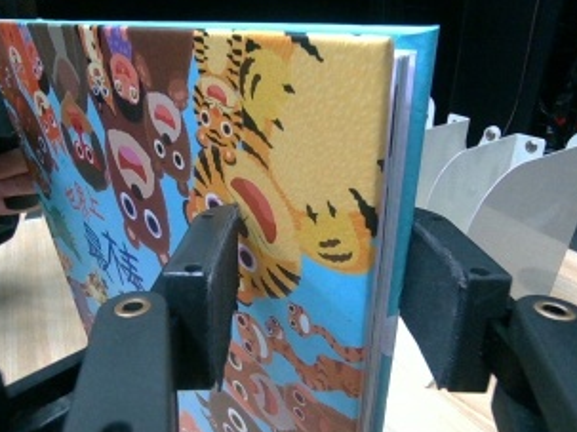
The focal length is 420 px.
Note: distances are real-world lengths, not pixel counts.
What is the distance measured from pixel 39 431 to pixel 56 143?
177 mm

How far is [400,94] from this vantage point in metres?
0.07

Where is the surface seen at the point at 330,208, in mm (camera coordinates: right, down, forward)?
(8, -1, 78)

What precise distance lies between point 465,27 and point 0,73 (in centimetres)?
150.1

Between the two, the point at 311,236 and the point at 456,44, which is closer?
the point at 311,236

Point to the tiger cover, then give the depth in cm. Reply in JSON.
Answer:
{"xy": [282, 183], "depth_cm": 8.4}

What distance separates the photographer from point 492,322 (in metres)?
0.07

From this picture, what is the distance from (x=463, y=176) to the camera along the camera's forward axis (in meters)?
0.32

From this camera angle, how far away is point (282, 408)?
0.13 m

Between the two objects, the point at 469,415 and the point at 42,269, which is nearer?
the point at 469,415

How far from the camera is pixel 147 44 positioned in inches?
3.84

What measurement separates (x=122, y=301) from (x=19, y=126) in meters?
0.22

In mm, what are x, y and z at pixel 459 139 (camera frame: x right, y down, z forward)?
(152, -68, 373)

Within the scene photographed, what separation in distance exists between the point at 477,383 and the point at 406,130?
4.8 centimetres

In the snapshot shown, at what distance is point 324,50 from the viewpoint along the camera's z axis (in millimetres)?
66

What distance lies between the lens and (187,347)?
0.07 meters

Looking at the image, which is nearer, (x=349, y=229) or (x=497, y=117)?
(x=349, y=229)

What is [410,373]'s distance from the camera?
321mm
